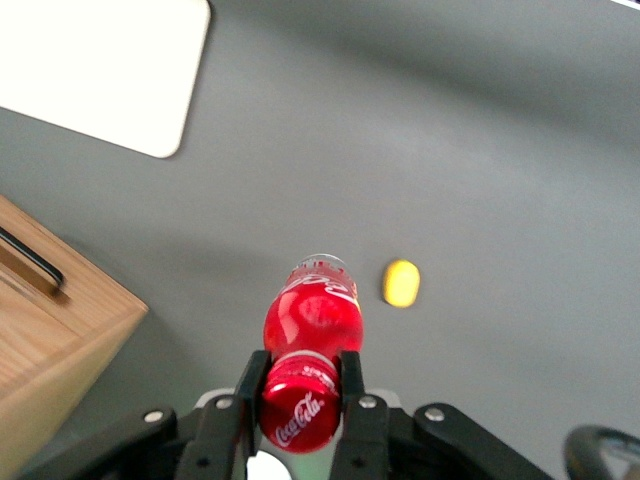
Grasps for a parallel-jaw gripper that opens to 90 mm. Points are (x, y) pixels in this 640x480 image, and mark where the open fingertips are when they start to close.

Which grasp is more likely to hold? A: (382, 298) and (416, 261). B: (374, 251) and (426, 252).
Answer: A

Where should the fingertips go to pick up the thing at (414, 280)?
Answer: [[377, 280], [421, 281]]

